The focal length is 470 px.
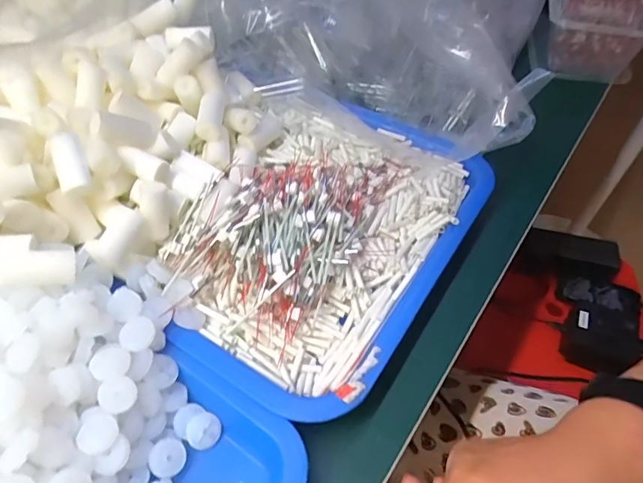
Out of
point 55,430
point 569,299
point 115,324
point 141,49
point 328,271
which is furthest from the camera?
point 569,299

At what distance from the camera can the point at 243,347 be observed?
12.63 inches

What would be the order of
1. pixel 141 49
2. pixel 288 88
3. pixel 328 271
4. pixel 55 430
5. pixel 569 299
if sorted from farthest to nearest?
pixel 569 299 > pixel 288 88 > pixel 141 49 > pixel 328 271 > pixel 55 430

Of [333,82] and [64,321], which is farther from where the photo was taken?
[333,82]

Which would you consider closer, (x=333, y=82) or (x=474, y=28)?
(x=474, y=28)

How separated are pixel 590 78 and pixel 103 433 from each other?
1.991 ft

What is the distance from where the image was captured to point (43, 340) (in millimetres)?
260

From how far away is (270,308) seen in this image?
33.1 centimetres

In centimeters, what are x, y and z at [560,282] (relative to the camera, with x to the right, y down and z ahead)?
(34.8, 5.9, 68.4)

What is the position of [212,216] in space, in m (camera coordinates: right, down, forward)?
(-0.083, -0.019, 0.357)

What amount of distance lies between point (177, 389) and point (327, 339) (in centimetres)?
10.6

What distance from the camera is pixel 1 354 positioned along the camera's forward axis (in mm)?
254

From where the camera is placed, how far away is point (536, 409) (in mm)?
477

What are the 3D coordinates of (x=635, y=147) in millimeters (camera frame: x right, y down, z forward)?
(737, -220, 1101)

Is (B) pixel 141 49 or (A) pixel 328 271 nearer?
(A) pixel 328 271

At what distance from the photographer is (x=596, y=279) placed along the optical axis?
0.674 m

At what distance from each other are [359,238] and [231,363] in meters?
0.134

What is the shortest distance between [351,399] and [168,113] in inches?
11.10

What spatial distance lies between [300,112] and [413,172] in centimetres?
13.1

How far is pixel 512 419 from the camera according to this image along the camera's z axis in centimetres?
47.4

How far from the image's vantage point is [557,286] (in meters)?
0.684

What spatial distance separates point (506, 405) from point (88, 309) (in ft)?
1.355

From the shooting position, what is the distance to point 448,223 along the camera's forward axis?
378mm
